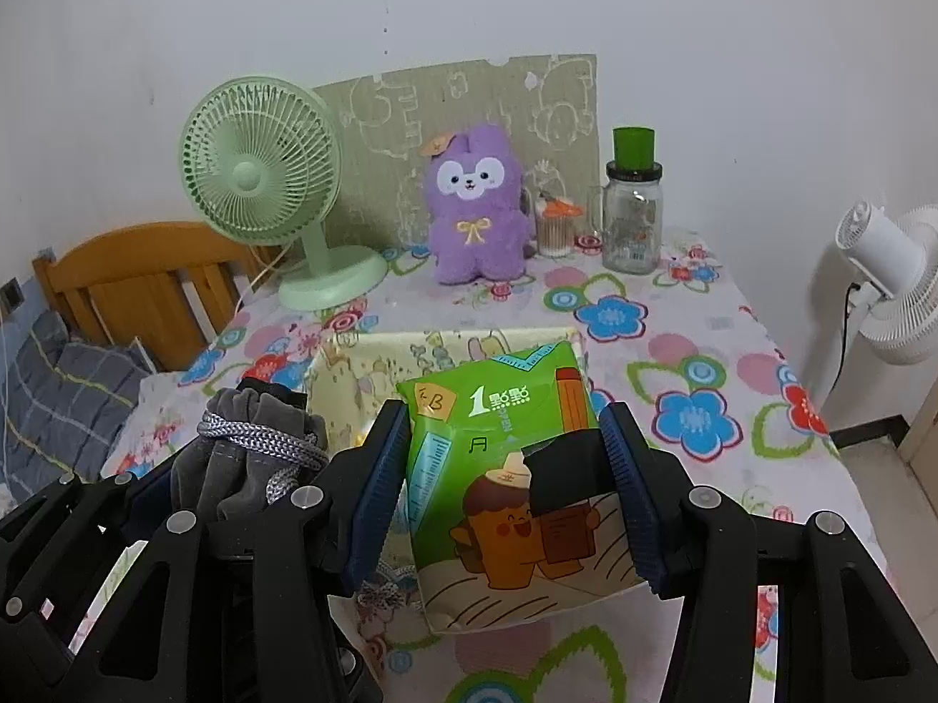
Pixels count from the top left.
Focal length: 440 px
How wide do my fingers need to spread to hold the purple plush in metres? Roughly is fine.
0.12 metres
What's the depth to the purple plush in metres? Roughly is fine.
0.55 metres
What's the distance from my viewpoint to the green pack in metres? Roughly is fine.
0.08 metres
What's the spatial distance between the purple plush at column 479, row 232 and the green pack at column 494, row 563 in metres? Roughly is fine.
0.49 metres
